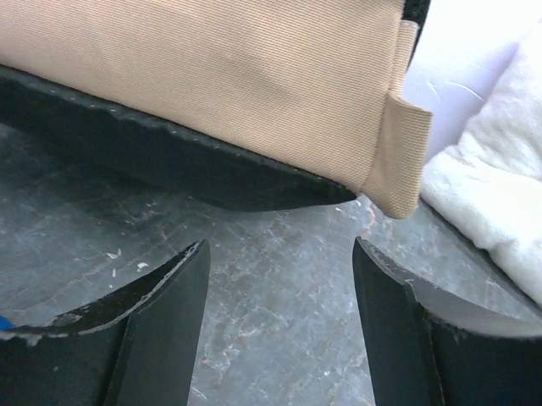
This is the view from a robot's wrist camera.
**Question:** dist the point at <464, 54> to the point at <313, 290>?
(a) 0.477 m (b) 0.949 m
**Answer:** (a)

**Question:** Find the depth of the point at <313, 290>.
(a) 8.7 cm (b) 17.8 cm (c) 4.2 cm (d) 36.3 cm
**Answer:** (d)

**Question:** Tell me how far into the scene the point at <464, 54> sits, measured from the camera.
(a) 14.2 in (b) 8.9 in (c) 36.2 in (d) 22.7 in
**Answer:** (d)

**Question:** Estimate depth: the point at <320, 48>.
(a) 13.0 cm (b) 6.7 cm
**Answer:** (a)

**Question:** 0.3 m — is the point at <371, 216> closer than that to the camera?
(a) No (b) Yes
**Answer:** (a)

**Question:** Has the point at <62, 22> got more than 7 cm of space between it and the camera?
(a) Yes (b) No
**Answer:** (a)

